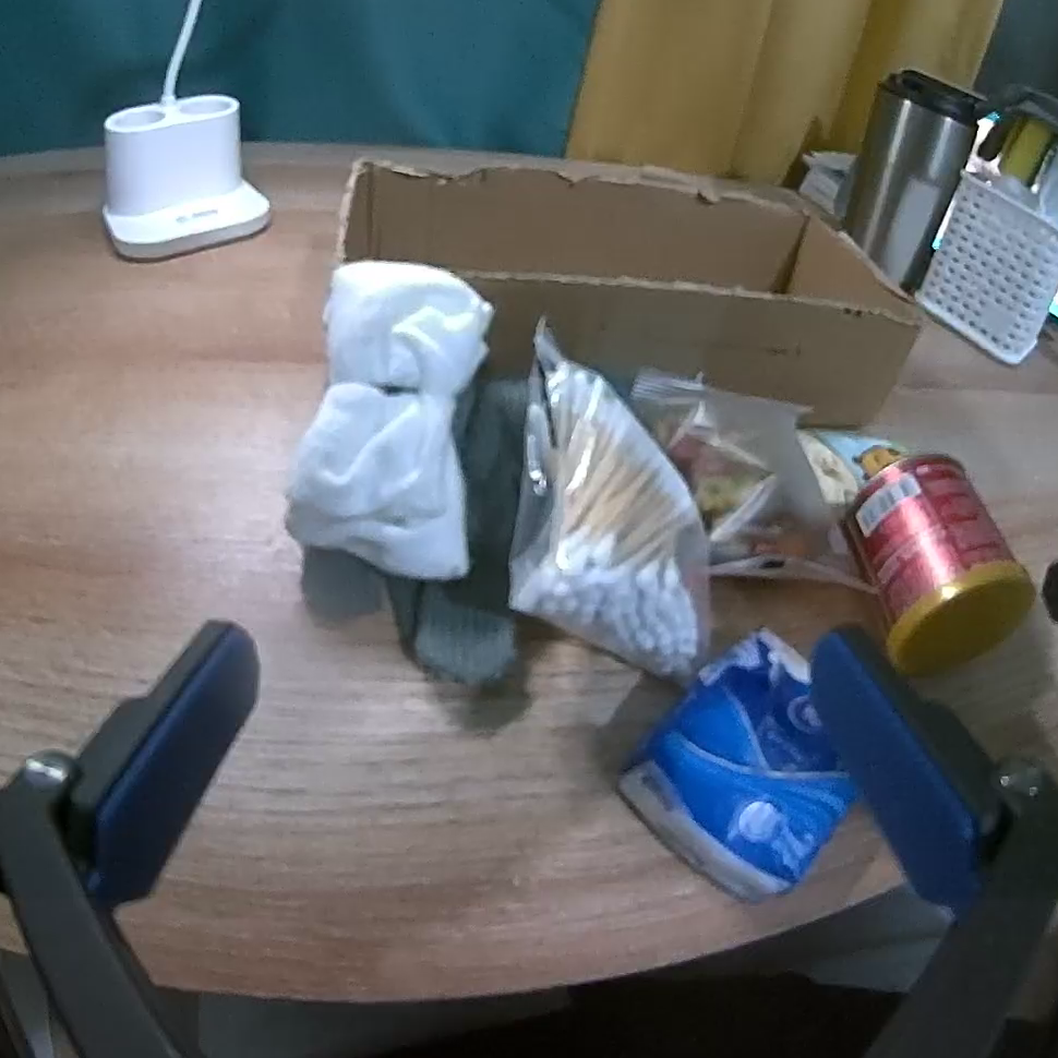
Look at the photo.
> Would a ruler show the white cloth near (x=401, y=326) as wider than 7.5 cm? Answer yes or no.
No
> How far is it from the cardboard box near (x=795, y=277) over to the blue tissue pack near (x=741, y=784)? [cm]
30.9
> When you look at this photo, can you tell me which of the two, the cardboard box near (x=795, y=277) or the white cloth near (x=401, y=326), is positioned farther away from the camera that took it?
cardboard box
